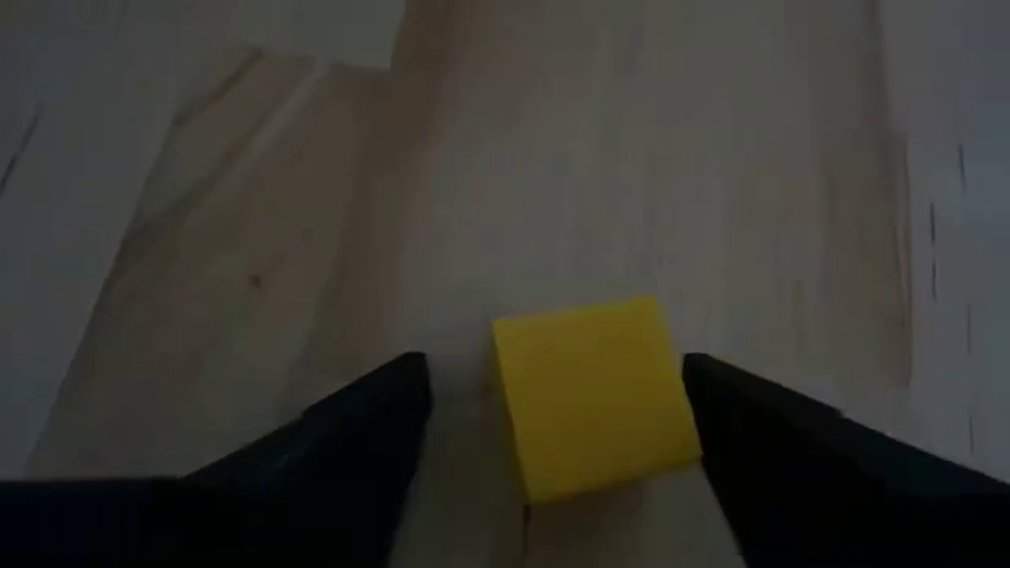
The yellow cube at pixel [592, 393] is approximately 3.1 cm in width.
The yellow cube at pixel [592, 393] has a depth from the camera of 8.8 cm.
